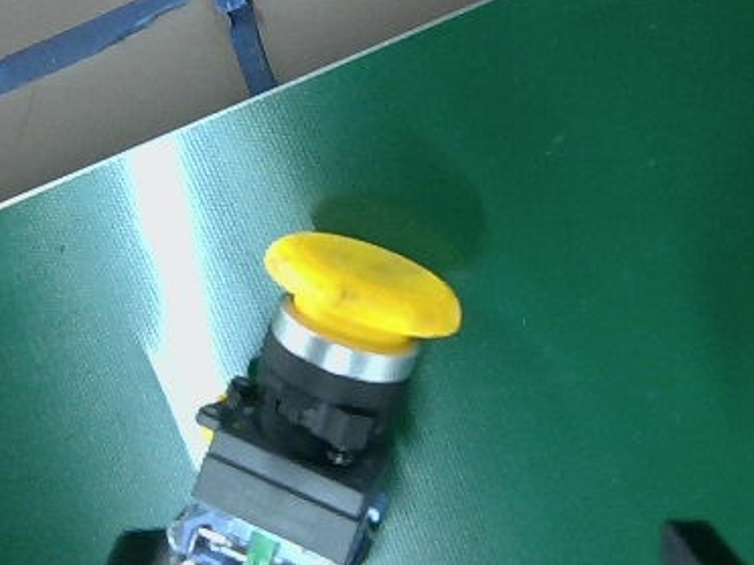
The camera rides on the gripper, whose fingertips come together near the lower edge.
| end effector tip to the yellow-capped button distance (mm) | 51 |
